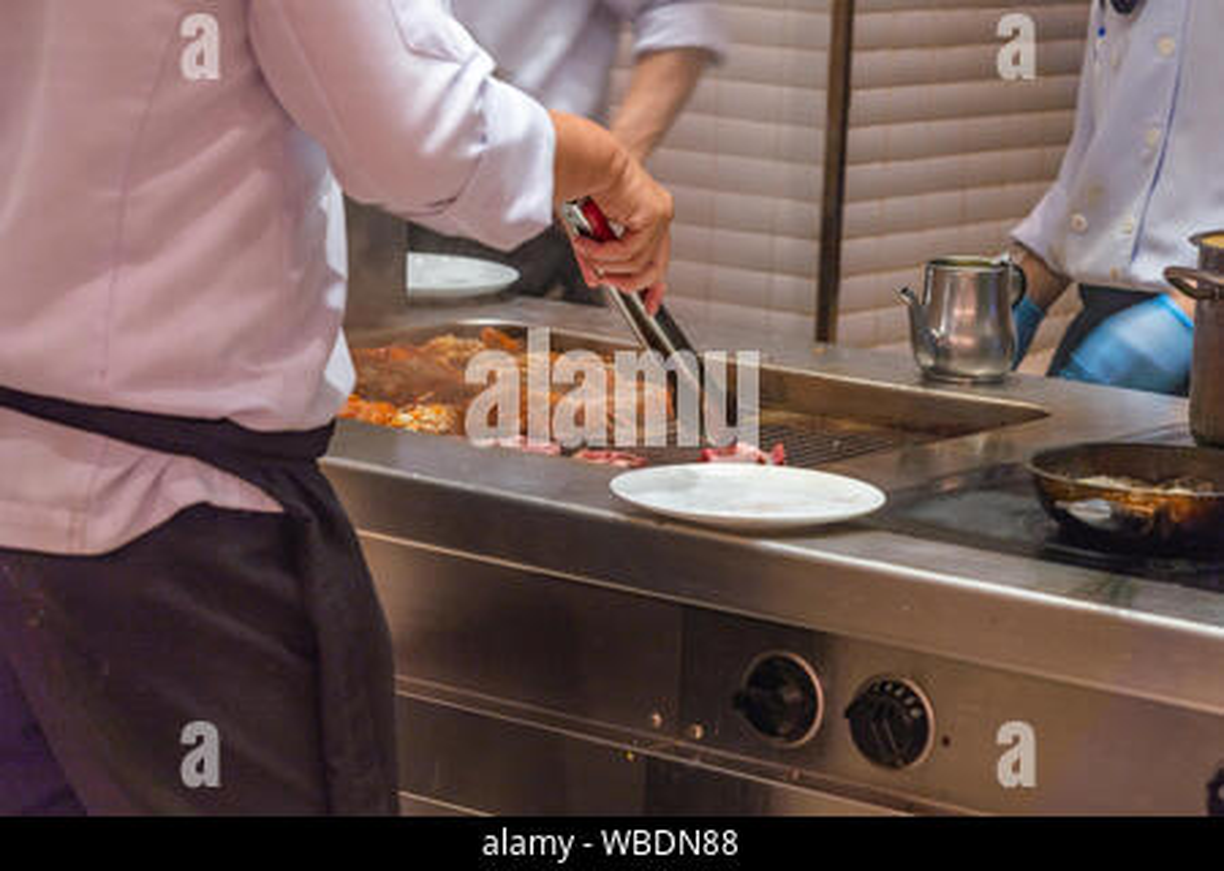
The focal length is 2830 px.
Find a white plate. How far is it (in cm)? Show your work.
Location: (749, 496)
Endpoints: (613, 488), (882, 502)
Size in pixels = √((882 − 613)² + (502 − 488)²) = 269 px
Physical size ≈ 26.2 cm
Depth = focal length × physical size ÷ size in pixels = 2830 × 26.2 ÷ 269 = 275.6 cm
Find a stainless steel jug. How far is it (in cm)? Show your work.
Location: (966, 319)
Endpoints: (950, 379), (980, 257)
Size in pixels = √((980 − 950)² + (379 − 257)²) = 126 px
Physical size ≈ 14.4 cm
Depth = focal length × physical size ÷ size in pixels = 2830 × 14.4 ÷ 126 = 323.4 cm
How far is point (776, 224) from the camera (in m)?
4.59
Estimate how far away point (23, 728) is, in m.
2.32
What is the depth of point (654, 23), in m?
3.85
